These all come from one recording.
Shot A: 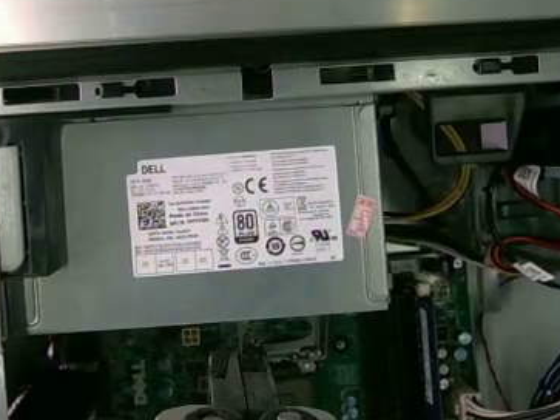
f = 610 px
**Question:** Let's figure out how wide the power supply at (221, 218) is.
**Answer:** 7.6 centimetres

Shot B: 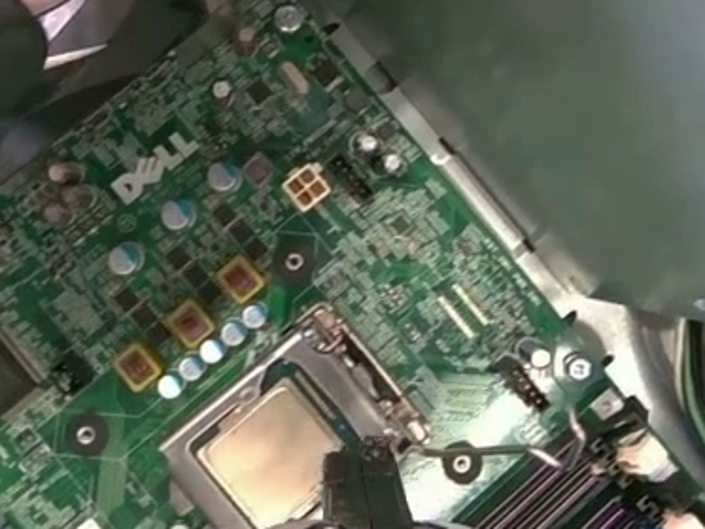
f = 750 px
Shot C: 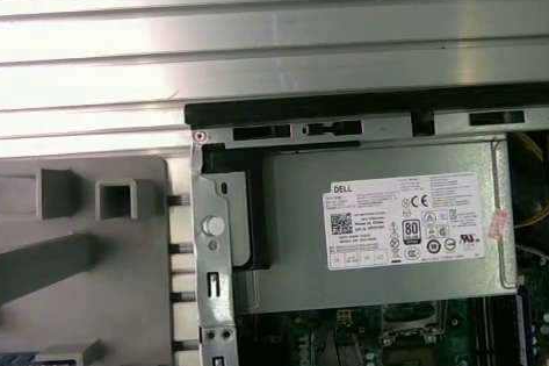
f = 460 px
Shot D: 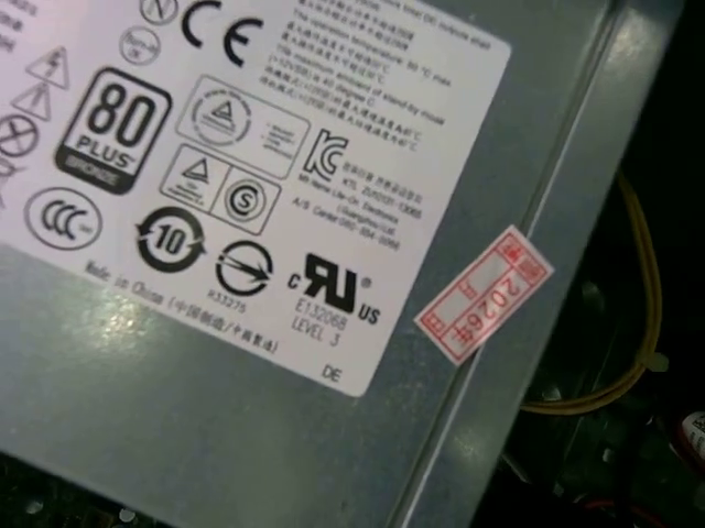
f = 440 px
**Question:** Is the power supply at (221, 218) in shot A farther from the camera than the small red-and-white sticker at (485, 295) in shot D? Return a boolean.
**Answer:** true

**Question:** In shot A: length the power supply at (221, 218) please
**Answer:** 11.3 centimetres

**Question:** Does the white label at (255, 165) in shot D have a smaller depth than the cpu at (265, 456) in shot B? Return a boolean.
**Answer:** true

